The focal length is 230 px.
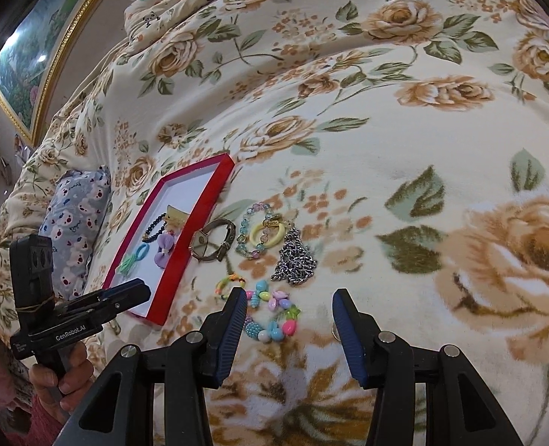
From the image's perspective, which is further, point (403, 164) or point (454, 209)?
point (403, 164)

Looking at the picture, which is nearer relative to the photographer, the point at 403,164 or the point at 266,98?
the point at 403,164

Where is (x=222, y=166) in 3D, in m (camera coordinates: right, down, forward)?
(-0.085, -0.091, 0.360)

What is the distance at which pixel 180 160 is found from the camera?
559 millimetres

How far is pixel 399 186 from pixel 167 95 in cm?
64.1

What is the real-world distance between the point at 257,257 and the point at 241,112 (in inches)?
15.24

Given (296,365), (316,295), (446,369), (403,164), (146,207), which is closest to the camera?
(446,369)

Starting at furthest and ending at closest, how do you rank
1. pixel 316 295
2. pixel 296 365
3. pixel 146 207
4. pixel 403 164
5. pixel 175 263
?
pixel 146 207 → pixel 175 263 → pixel 403 164 → pixel 316 295 → pixel 296 365

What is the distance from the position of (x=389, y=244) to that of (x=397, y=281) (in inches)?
1.23

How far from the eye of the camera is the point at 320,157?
26.2 centimetres

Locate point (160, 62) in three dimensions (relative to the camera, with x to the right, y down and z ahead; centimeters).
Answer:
(-32.9, -45.7, 47.7)

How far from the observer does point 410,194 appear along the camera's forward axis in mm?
172

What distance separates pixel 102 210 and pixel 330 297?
94.2 centimetres

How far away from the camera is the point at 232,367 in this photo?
154 mm

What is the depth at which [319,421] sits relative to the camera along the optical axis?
0.10 m

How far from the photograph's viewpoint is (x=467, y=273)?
108 mm

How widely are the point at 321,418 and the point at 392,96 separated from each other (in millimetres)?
375

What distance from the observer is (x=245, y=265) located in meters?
0.23

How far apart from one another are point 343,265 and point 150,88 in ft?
2.29

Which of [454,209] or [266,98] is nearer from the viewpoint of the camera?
[454,209]

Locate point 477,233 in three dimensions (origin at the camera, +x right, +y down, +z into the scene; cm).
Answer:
(14.4, 0.6, 11.7)

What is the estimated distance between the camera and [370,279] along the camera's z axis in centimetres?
15.0

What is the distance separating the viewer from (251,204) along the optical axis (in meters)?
0.28
